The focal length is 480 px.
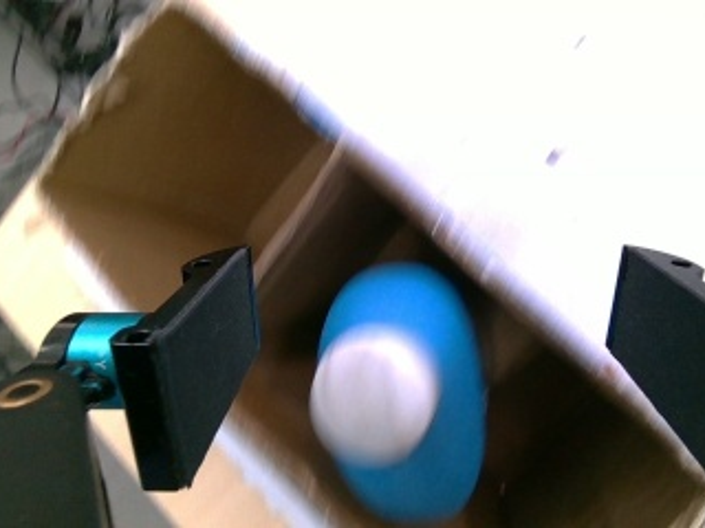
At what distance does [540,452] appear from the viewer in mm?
287

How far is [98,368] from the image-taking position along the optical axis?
8.0cm

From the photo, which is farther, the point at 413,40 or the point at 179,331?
the point at 413,40

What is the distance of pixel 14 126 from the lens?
1.37m

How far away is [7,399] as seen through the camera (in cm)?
6.6

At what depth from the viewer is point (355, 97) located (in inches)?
13.43

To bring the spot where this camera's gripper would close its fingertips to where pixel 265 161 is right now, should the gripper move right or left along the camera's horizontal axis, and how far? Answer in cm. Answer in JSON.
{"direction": "left", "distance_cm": 7.9}

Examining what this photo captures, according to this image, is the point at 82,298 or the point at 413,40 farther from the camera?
the point at 82,298

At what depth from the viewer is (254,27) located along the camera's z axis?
372mm

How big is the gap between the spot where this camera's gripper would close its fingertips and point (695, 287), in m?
0.05

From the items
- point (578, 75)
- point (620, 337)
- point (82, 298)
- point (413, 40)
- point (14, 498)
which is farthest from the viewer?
point (82, 298)

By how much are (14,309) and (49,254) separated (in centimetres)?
5.8

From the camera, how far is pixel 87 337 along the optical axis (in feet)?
0.27

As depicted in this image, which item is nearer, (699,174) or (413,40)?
(699,174)

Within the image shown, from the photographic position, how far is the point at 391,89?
0.33 m

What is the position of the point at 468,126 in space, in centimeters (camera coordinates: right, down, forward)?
(7.8, -9.3, 31.4)

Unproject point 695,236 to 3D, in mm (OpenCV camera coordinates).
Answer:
(204, -16, 267)

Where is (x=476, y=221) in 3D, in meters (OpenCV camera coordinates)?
(0.082, -0.028, 0.307)

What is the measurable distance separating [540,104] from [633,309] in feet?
0.79

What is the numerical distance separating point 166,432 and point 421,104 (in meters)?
0.29

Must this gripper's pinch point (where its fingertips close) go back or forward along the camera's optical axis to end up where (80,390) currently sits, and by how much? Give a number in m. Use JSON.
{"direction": "back", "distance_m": 0.044}

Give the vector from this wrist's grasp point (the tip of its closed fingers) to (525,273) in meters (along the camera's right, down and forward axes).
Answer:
(0.090, 0.000, 0.183)

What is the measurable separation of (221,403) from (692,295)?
0.09 m

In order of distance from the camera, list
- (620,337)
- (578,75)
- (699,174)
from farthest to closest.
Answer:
(578,75) > (699,174) > (620,337)

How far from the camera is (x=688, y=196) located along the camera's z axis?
0.27 metres

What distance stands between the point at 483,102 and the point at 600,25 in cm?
8.8

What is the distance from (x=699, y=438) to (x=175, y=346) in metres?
0.09
